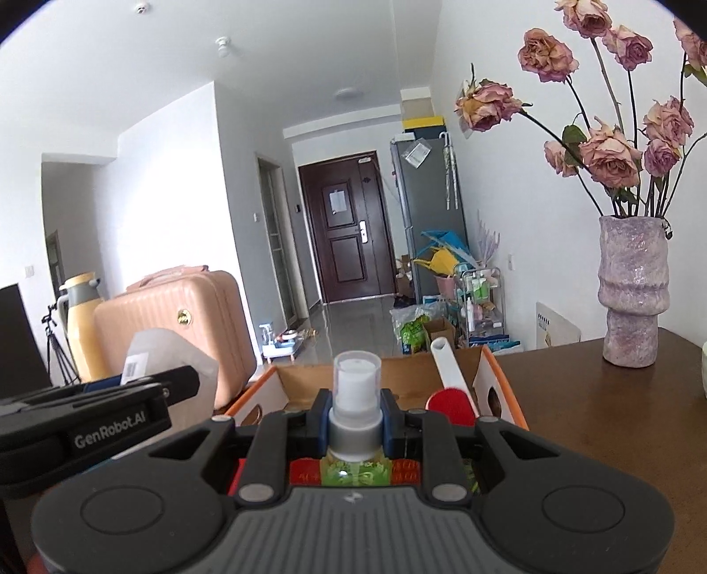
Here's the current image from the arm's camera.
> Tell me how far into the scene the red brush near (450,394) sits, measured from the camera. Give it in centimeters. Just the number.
35.0
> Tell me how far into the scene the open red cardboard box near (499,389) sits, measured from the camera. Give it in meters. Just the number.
0.334
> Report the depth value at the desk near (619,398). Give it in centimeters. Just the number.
33.2
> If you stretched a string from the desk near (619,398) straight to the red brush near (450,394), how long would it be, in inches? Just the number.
10.1
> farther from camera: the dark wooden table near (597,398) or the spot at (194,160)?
spot at (194,160)
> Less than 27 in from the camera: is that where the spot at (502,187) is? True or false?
False.
